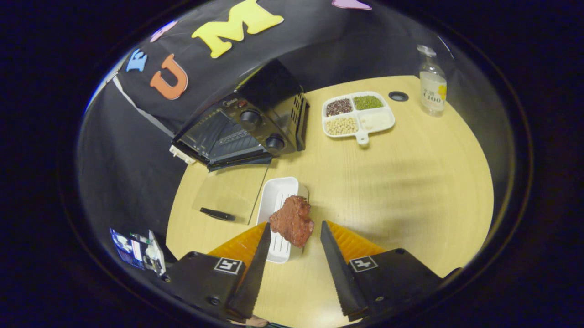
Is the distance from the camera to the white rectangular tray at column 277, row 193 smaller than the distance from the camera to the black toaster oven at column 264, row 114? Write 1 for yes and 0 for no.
0
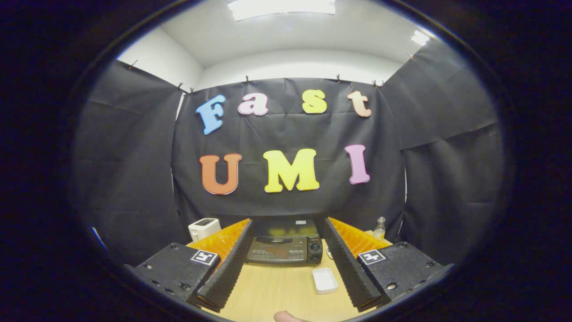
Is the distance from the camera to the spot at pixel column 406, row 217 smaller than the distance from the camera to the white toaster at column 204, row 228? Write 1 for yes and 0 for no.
0
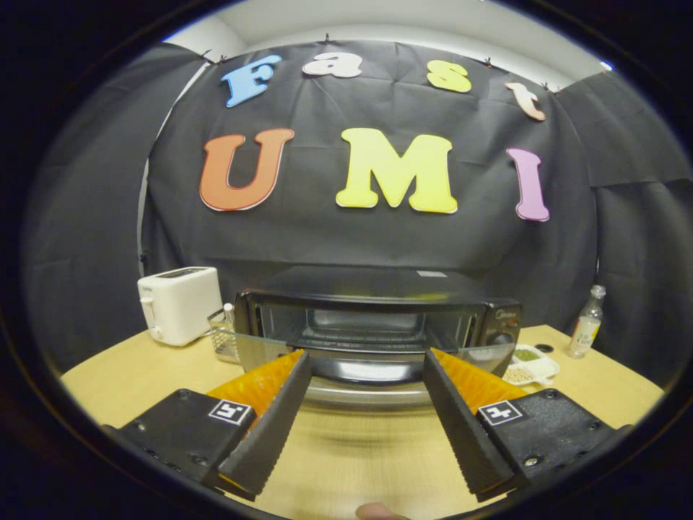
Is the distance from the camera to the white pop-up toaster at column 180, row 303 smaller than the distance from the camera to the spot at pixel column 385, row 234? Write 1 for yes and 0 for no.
1
